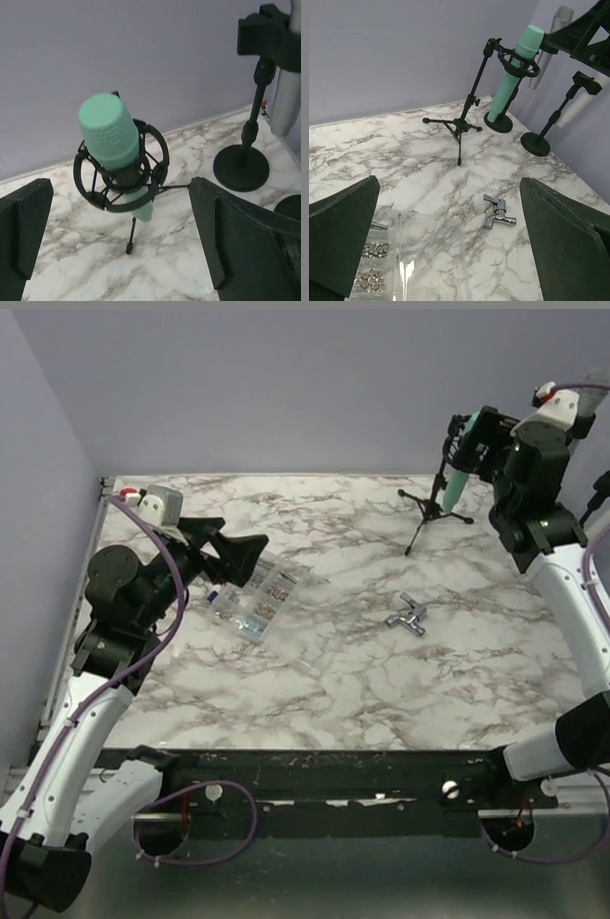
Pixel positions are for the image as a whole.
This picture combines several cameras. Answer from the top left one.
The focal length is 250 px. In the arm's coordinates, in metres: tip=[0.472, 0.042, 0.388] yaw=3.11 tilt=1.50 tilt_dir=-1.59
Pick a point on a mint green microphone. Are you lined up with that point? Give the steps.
Mint green microphone: at (115, 142)
Where the gripper would land if lowered straight down: (174, 280)
Offset right in the picture: about -0.008 m
Offset up in the picture: about 0.044 m
Picture right, in the arm's axes = (cos(yaw), sin(yaw)) = (cos(3.11), sin(3.11)) = (-1.000, 0.032)
Picture up, in the arm's axes = (-sin(yaw), cos(yaw)) = (-0.032, -1.000)
Move = offset right * picture right + offset up * picture up = -0.008 * (-1.000, 0.032) + 0.044 * (-0.032, -1.000) = (0.007, -0.044) m
Goal = tip + move = (0.472, 0.042) + (0.007, -0.044) = (0.479, -0.002) m
Distance to move = sqrt(0.007^2 + (-0.044)^2) = 0.045 m
Lined up (within 0.02 m)? 0.045 >= 0.02, so no
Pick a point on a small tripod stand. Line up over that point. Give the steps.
Small tripod stand: at (130, 235)
Where the gripper would land if lowered straight down: (174, 280)
Offset right in the picture: about -0.075 m
Offset up in the picture: about 0.079 m
Picture right, in the arm's axes = (cos(yaw), sin(yaw)) = (cos(3.11), sin(3.11)) = (-1.000, 0.032)
Picture up, in the arm's axes = (-sin(yaw), cos(yaw)) = (-0.032, -1.000)
Move = offset right * picture right + offset up * picture up = -0.075 * (-1.000, 0.032) + 0.079 * (-0.032, -1.000) = (0.072, -0.081) m
Goal = tip + move = (0.472, 0.042) + (0.072, -0.081) = (0.544, -0.039) m
Distance to move = sqrt(0.072^2 + (-0.081)^2) = 0.108 m
Lined up to begin with (within 0.02 m)? 0.108 >= 0.02, so no
